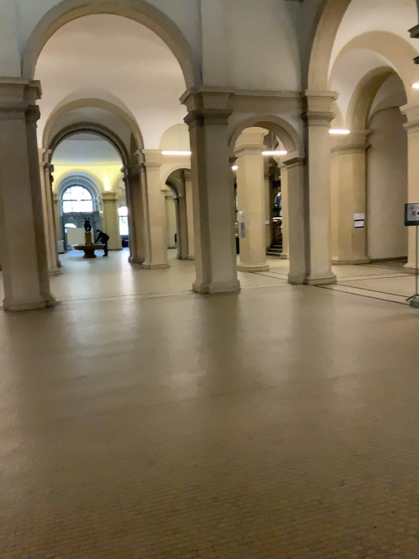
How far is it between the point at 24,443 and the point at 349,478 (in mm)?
2283

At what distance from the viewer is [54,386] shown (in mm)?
4555

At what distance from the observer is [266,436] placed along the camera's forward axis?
3.37 m

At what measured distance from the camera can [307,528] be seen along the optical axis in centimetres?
236

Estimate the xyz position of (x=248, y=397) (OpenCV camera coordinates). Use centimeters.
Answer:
(36, 111, 413)

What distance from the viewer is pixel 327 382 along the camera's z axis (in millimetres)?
4402

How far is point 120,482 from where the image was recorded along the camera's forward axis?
283 centimetres

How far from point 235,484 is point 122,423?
1235 mm

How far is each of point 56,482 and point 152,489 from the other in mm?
612

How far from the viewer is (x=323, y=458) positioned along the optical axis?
3.02 metres

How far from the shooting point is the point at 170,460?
121 inches

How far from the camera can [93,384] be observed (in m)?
4.58

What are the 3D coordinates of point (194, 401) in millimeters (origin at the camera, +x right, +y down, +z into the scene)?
(-126, 1128, 4070)

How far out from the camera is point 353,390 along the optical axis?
163 inches

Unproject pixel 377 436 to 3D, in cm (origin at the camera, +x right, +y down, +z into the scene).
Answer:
(120, 116, 329)
